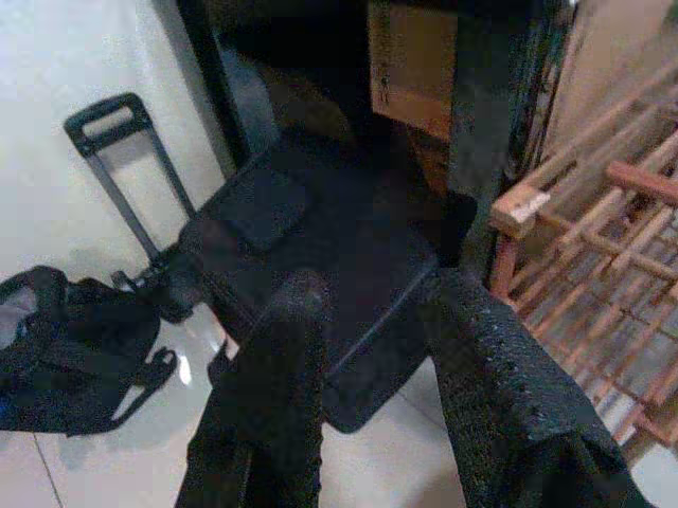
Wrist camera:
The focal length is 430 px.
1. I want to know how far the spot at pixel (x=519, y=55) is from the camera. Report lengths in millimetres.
Somewhere near 365 mm.
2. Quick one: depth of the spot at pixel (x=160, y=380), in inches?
32.7 in from the camera.
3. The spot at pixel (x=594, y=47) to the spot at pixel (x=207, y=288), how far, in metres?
Around 0.669 m.
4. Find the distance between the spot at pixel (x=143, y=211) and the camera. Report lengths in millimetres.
The spot at pixel (x=143, y=211) sits about 935 mm away.
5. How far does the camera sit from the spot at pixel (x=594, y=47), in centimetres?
That's 49.2 cm.
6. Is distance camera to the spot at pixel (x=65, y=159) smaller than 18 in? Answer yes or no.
No
